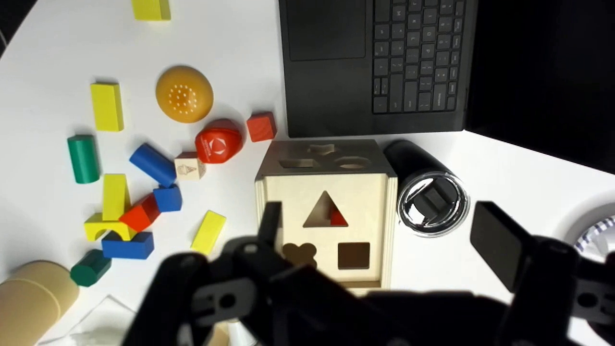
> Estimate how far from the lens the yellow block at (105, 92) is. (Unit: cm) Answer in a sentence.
Seen from the camera, the yellow block at (105, 92) lies at a depth of 43.2 centimeters.
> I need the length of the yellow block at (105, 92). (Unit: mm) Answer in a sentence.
From one end to the other, the yellow block at (105, 92) is roughly 58 millimeters.
